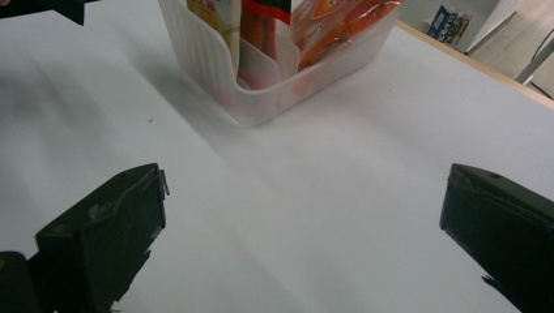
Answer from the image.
the bin near <261, 98> vs the point at <126, 91>, which is further away the point at <126, 91>
please estimate depth for the point at <255, 248> 200 mm
What is the Euclidean distance between the point at <122, 81> and the bin near <261, 98>? 161 mm
